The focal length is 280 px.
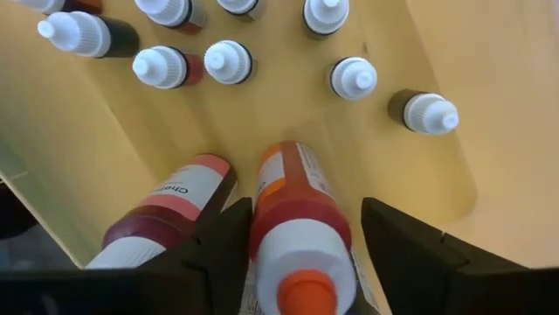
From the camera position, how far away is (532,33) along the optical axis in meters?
0.143

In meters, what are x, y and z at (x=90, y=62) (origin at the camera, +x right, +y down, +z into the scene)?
(-0.107, -0.054, 0.158)

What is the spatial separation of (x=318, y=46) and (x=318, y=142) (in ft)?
0.170

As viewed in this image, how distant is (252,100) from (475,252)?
0.125 meters

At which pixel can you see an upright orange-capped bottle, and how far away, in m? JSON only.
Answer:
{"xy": [297, 210], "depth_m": 0.084}

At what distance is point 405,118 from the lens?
13.0 cm

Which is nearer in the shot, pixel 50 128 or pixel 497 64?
pixel 497 64

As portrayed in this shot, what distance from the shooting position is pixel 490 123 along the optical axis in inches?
6.14

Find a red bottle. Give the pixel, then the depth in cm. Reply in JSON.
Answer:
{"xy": [167, 210], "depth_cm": 10.5}

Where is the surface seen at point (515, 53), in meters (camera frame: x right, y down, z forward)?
(0.122, -0.055, 0.146)

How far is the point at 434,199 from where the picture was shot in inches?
6.70

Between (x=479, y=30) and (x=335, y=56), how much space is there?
0.243ft

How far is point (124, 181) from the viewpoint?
0.177 metres

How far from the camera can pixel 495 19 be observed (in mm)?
142

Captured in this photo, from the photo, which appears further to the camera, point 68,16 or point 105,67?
point 105,67

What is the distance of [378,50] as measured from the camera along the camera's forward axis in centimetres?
14.8

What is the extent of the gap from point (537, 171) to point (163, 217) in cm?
20.1

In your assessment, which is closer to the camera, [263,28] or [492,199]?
[263,28]

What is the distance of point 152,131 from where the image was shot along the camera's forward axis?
167mm
